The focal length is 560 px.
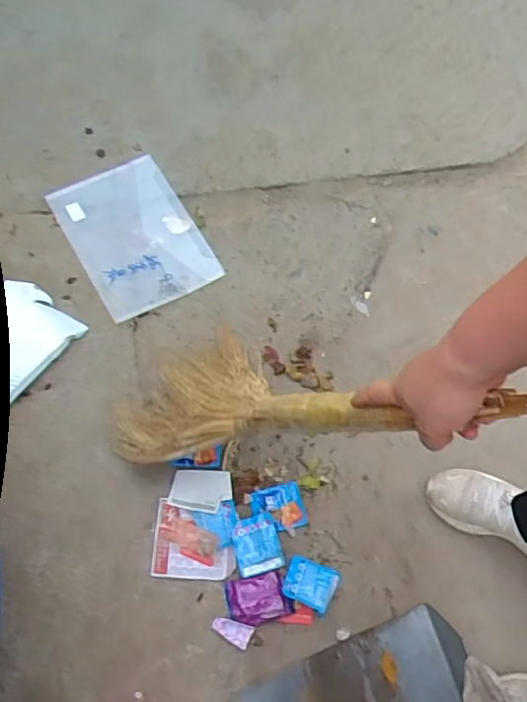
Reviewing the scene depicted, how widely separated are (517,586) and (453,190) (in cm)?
78.9

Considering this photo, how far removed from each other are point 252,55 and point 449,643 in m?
1.288

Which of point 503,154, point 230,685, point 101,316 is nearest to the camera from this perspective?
point 230,685

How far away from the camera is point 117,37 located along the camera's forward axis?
138.0 cm

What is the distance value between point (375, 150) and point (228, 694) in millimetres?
1084

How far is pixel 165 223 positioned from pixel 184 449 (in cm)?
54.6

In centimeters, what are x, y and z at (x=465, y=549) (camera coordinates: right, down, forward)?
(32.8, 32.4, 91.0)

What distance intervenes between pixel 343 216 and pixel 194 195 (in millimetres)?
320

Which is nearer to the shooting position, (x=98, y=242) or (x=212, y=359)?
(x=212, y=359)

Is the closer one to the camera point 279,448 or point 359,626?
point 359,626

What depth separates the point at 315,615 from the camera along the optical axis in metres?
0.862

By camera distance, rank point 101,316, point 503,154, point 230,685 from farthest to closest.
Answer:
1. point 503,154
2. point 101,316
3. point 230,685

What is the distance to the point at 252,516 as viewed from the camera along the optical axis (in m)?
0.907

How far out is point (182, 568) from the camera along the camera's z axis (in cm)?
85.5

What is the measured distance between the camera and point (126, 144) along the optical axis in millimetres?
1249

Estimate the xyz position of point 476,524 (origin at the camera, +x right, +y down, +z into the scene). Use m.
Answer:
(0.339, 0.276, 0.892)

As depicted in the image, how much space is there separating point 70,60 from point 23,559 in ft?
3.527

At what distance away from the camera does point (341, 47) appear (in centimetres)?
133.9

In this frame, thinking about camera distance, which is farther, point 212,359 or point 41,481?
point 212,359

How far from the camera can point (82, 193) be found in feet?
3.851

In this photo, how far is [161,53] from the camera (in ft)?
4.346

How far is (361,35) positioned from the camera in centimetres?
134.9

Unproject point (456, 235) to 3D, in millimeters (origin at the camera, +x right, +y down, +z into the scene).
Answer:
(389, -234, 1128)
